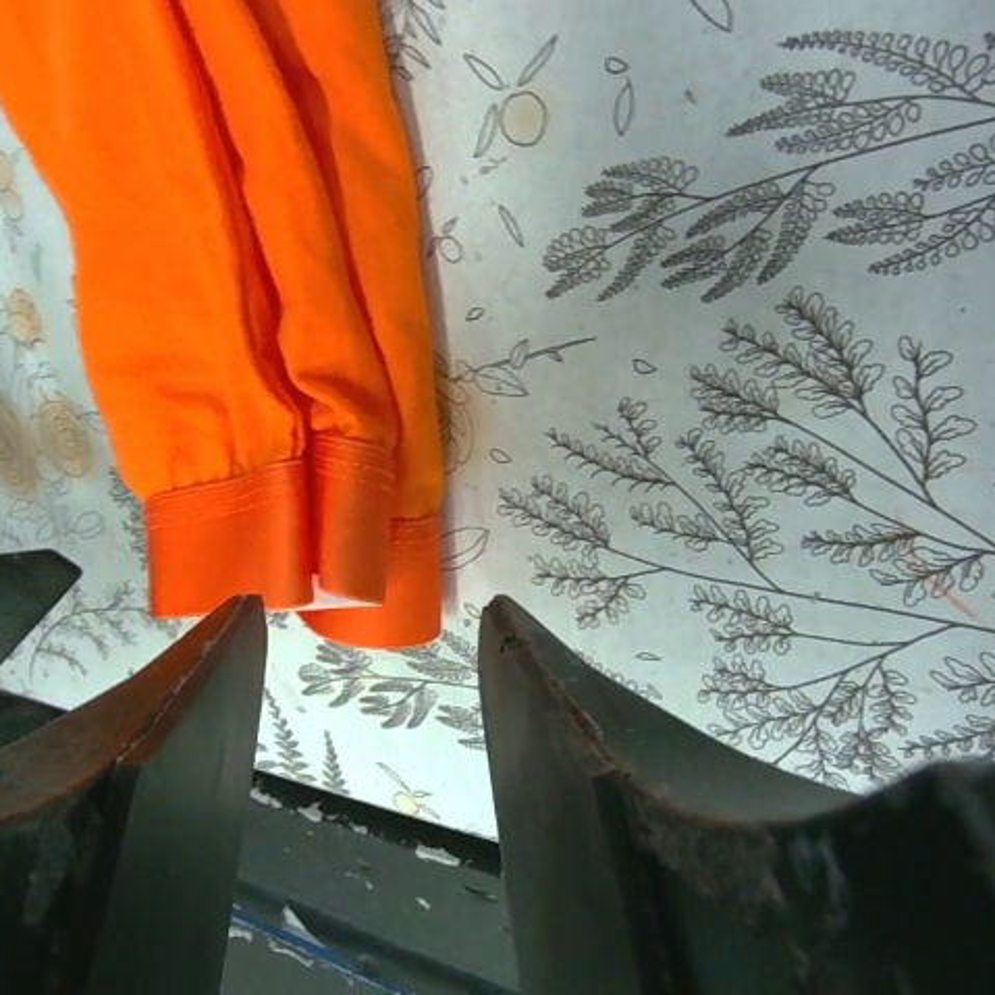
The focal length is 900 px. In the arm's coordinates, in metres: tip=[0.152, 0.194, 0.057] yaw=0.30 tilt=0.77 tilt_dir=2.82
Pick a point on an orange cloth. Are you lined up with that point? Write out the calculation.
Orange cloth: pixel (198, 106)
Going straight down, the gripper lands at: (533, 504)
Error right in the image ≈ -0.066 m
Error up in the image ≈ 0.076 m
Image right, in the arm's axes = (cos(yaw), sin(yaw)) = (cos(0.30), sin(0.30)) = (0.955, 0.296)
Image up, in the arm's axes = (-sin(yaw), cos(yaw)) = (-0.296, 0.955)
Move = error right × image right + error up × image up = -0.066 × (0.955, 0.296) + 0.076 × (-0.296, 0.955) = (-0.086, 0.053) m
New position = tip + move = (0.152, 0.194) + (-0.086, 0.053) = (0.066, 0.247) m
Distance to move = √((-0.086)² + 0.053²) = 0.101 m
Lined up (within 0.02 m)? 0.101 ≥ 0.02, so no
